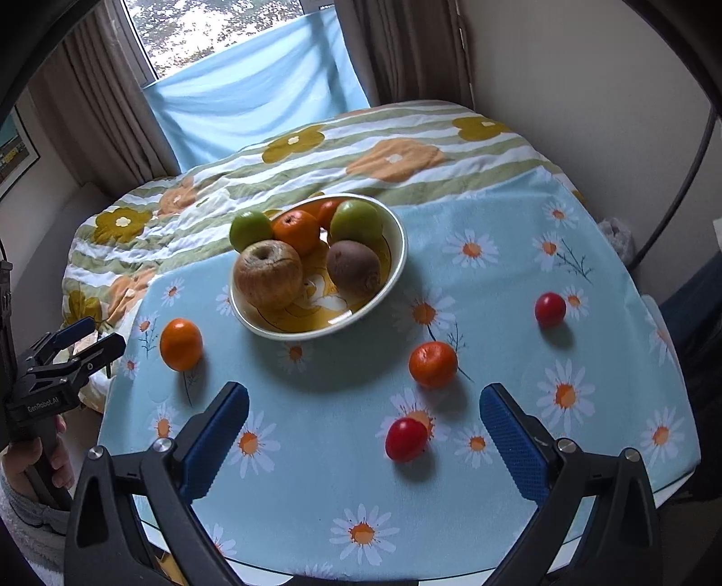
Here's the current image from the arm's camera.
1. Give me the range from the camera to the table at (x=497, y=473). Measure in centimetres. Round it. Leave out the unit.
17
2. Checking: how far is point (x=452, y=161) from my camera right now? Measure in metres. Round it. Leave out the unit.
0.67
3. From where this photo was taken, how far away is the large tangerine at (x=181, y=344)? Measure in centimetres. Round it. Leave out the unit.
25
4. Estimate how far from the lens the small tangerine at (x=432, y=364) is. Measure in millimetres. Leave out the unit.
200
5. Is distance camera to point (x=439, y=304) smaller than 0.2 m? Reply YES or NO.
NO
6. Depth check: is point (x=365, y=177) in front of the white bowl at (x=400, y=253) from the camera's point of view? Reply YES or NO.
NO
